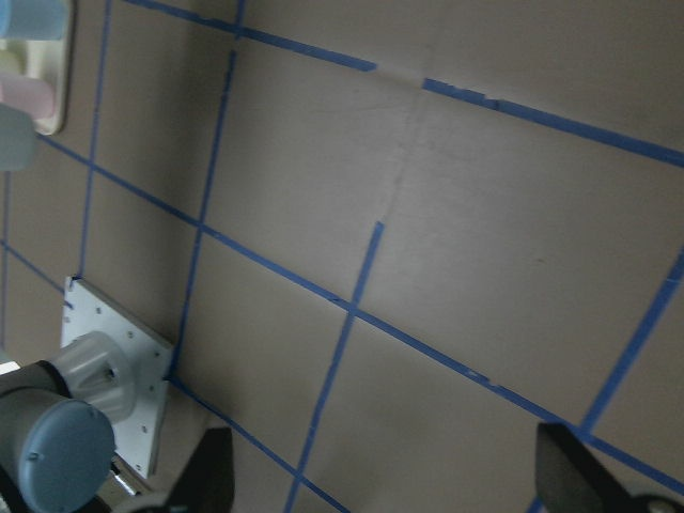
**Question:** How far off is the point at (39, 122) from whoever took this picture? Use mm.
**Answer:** About 773 mm.

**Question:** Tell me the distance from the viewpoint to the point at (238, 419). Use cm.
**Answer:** About 67.2 cm.

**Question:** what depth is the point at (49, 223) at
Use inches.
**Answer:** About 32.9 in.

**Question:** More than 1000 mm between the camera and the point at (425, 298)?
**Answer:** No.

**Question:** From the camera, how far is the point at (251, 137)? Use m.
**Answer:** About 0.567 m.

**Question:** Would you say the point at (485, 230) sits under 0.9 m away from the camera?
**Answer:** Yes.

